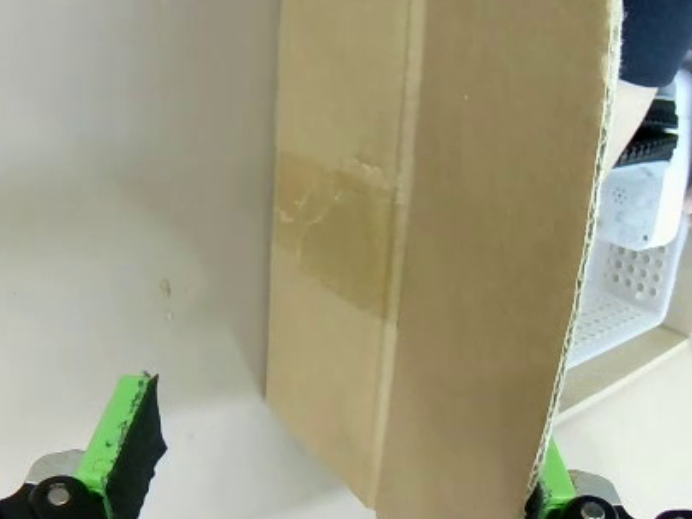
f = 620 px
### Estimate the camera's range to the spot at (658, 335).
0.465 meters.

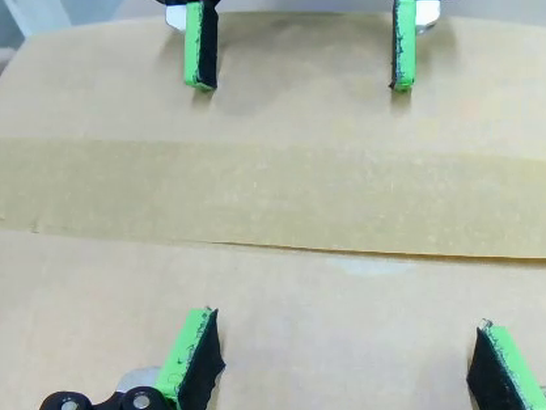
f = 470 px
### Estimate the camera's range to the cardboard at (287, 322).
0.150 meters.

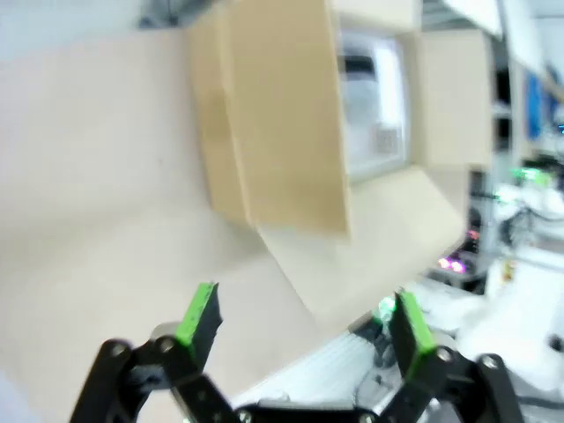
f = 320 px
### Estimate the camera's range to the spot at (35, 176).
0.287 meters.

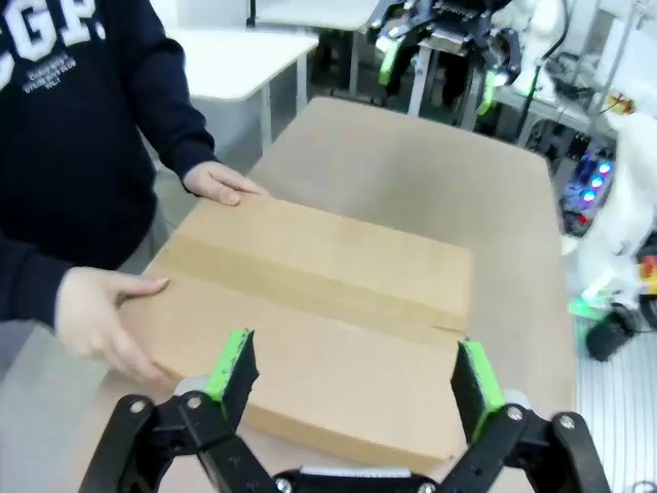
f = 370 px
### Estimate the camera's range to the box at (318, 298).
0.371 meters.

